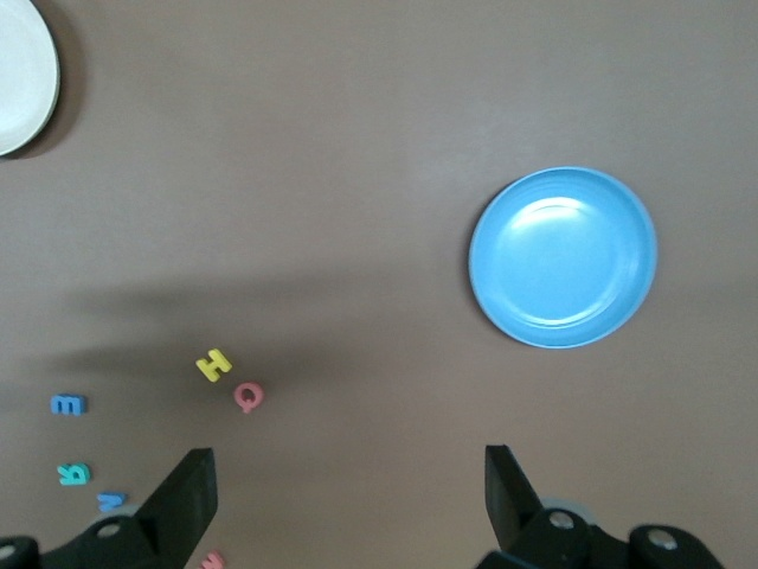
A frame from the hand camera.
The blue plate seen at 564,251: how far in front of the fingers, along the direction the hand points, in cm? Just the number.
35.5
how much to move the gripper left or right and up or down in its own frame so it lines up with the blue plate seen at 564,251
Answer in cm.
right by 21.8, then up by 5.7
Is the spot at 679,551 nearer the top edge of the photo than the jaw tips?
no
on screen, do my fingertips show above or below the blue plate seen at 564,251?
below
